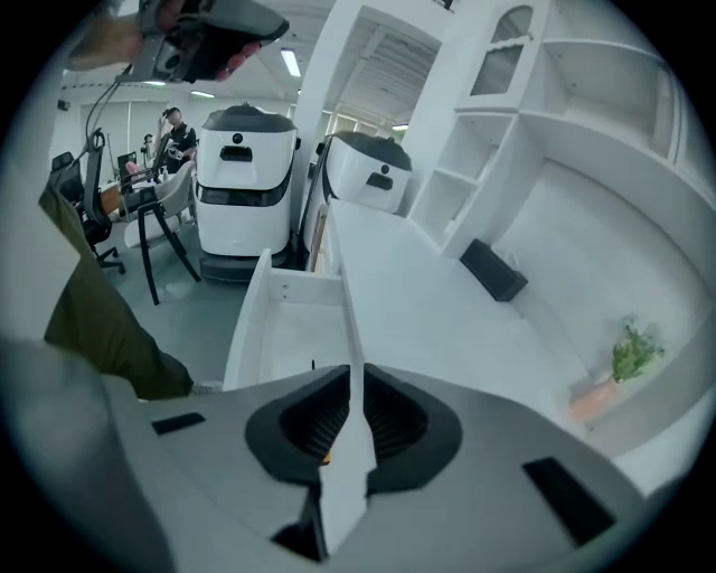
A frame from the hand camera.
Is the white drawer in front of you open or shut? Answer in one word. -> Open
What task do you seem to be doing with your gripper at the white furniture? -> You seem to be opening or closing a drawer.
distance from camera to the spot at x=490, y=272 (cm)? -> about 45.2 cm
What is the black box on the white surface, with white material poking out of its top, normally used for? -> Holding and dispensing tissues
